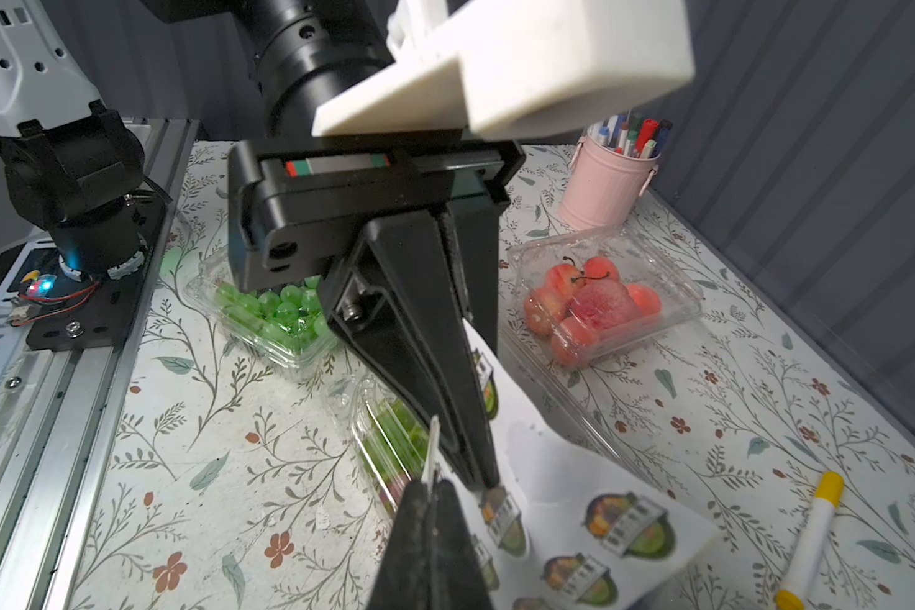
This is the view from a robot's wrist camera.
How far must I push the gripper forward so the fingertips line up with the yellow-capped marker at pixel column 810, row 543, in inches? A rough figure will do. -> Looks like 5 inches.
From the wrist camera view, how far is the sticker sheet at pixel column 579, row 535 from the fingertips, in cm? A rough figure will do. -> The sticker sheet at pixel column 579, row 535 is 4 centimetres away.
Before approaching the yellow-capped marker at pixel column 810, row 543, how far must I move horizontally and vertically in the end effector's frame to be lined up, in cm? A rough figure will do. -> Move the gripper 28 centimetres to the right and 23 centimetres down.
